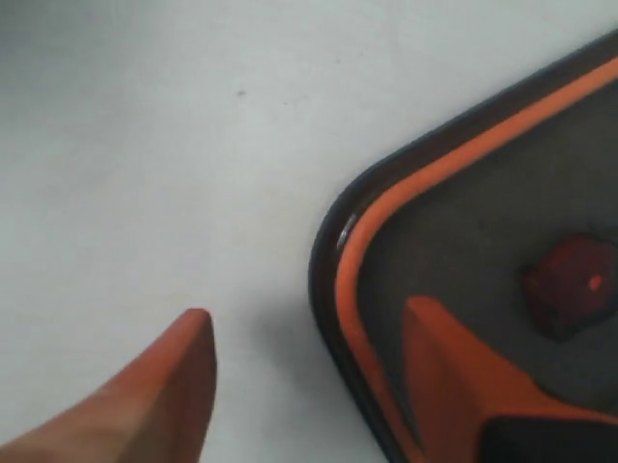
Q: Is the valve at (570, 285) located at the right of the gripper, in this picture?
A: Yes.
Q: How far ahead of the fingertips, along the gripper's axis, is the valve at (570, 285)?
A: Approximately 5.2 cm.
